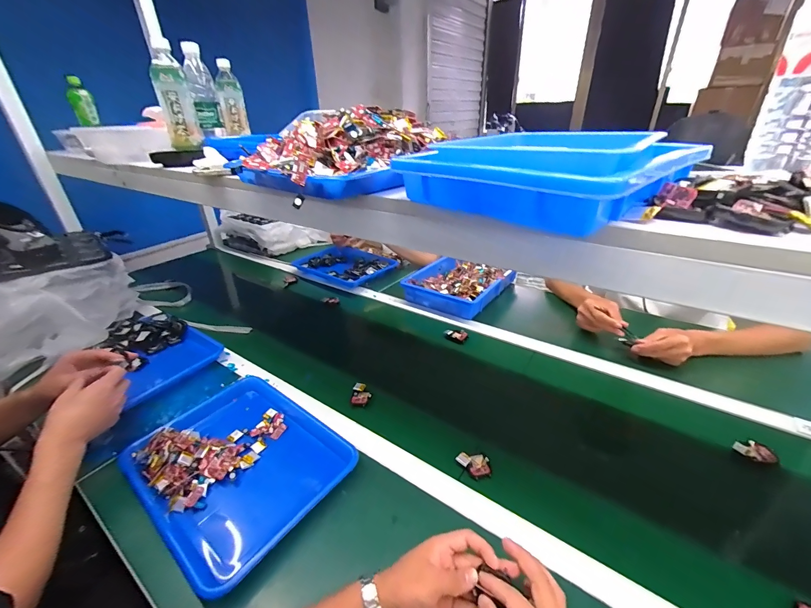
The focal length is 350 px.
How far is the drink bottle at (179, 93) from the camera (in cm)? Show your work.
Edges: (154, 38), (190, 149)
Physical size ≈ 24.0 cm
Apparent size = √((190 − 154)² + (149 − 38)²) = 117 px
Distance from the camera = focal length × physical size ÷ apparent size = 350 × 24.0 ÷ 117 = 71.8 cm
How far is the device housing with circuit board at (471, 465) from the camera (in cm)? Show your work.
Edges: (455, 460), (490, 461)
Physical size ≈ 5.5 cm
Apparent size = √((490 − 455)² + (461 − 460)²) = 35 px
Distance from the camera = focal length × physical size ÷ apparent size = 350 × 5.5 ÷ 35 = 55.0 cm
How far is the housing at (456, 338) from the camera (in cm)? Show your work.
Edges: (445, 331), (467, 339)
Physical size ≈ 6.1 cm
Apparent size = √((467 − 445)² + (339 − 331)²) = 23 px
Distance from the camera = focal length × physical size ÷ apparent size = 350 × 6.1 ÷ 23 = 92.8 cm
